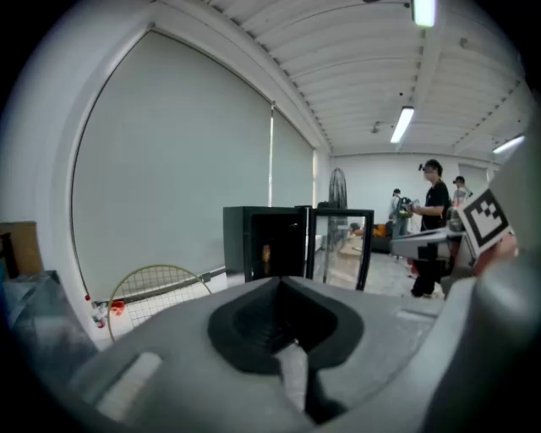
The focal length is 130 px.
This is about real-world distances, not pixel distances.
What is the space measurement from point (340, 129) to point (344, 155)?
3.573 feet

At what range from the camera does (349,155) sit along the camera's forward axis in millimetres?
3356

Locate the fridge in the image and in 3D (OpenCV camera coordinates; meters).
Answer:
[268,244], at (-0.057, 0.223, 0.874)

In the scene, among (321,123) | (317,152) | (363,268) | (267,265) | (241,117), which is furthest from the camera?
(317,152)

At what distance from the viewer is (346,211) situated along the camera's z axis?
0.646 m

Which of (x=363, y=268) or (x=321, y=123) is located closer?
(x=363, y=268)

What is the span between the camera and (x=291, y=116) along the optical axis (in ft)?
5.971

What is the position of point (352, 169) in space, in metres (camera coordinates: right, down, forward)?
(2.244, -1.301, 3.353)

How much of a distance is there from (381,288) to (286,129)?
2718 mm

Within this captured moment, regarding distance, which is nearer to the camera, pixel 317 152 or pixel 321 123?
pixel 321 123

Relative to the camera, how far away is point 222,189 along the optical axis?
1.054 m

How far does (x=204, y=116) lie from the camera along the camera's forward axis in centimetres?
81.5

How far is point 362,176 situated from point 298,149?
7.493 ft

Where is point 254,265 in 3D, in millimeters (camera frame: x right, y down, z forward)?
(-157, 369, 840)

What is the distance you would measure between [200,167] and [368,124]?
317.5cm

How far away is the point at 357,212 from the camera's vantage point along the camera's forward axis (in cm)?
63.8

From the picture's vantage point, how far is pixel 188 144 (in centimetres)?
76.8

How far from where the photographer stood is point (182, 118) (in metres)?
0.681
